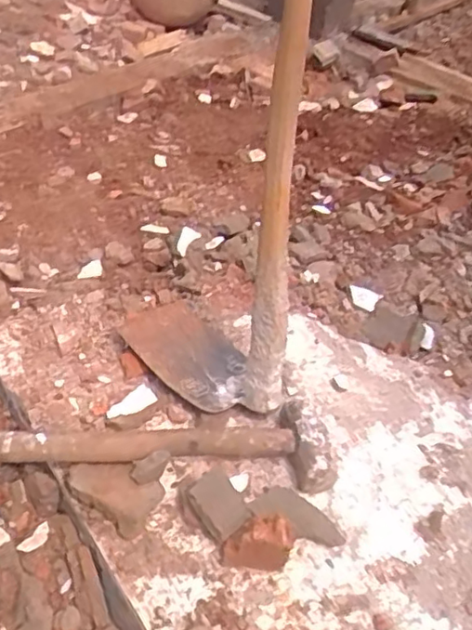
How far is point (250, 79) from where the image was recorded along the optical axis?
7.292 ft

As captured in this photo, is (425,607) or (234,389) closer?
(425,607)

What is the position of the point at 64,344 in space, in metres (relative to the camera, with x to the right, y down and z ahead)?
(-0.277, 0.047, 0.984)

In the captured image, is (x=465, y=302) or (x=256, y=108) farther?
(x=256, y=108)

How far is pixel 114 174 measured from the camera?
1.541 metres

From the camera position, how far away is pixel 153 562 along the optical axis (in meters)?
0.747

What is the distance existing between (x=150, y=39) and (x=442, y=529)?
214.4cm

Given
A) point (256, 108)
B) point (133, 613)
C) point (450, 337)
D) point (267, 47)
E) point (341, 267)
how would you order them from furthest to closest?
point (267, 47) > point (256, 108) > point (341, 267) > point (450, 337) > point (133, 613)

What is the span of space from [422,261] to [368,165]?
0.455 meters

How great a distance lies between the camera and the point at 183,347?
1012 mm

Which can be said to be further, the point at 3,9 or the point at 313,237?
the point at 3,9

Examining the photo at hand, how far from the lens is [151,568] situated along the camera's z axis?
74.1 cm

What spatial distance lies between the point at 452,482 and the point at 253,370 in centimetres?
32.2

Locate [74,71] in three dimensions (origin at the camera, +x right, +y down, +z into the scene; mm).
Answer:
(-542, -820, 2010)

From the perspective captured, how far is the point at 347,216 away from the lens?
150.2 centimetres

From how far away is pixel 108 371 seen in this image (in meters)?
0.964

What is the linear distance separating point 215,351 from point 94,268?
360 millimetres

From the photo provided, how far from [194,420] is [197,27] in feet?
7.359

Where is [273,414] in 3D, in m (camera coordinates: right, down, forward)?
(0.055, 0.149, 0.943)

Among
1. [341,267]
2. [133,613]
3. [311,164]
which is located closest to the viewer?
[133,613]

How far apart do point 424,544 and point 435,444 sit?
176 mm

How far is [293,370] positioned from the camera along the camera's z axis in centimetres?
103.4

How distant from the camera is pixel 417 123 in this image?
199.9 centimetres
